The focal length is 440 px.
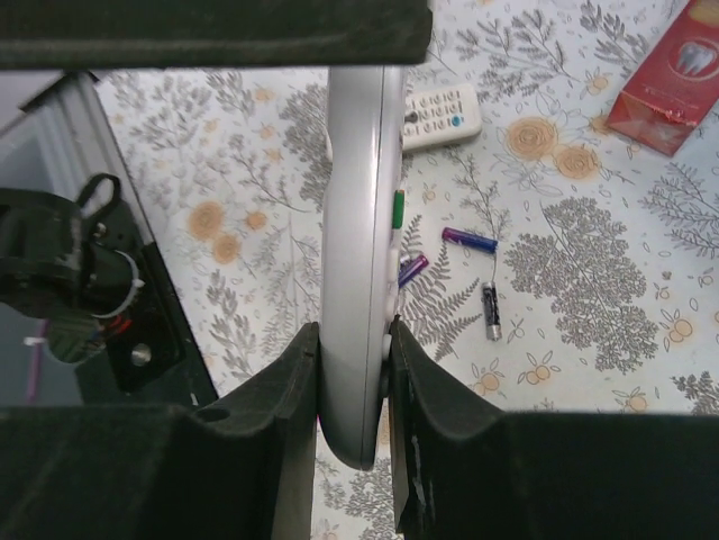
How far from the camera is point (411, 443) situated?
0.080 metres

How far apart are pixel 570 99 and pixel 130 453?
0.407 meters

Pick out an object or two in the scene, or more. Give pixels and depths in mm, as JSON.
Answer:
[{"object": "grey-white remote control", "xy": [361, 204], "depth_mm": 103}]

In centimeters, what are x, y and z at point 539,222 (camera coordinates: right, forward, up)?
(13.8, 33.8, 4.0)

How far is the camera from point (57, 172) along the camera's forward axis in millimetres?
507

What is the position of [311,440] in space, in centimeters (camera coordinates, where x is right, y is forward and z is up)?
(-1.2, 10.7, -4.0)

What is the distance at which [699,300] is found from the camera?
0.965 ft

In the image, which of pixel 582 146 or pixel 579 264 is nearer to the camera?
pixel 579 264

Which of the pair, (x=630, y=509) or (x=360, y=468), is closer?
(x=630, y=509)

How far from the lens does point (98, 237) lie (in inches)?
17.61

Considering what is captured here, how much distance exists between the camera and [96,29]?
0.061 meters

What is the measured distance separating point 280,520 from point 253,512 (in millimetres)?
13

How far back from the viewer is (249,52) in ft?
0.205

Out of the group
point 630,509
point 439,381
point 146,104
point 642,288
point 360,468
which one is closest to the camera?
point 630,509

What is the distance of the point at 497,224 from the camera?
34.6 centimetres

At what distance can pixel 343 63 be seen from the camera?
0.064 meters

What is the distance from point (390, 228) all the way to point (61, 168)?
54.7 cm

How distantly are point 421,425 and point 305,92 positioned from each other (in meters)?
0.423
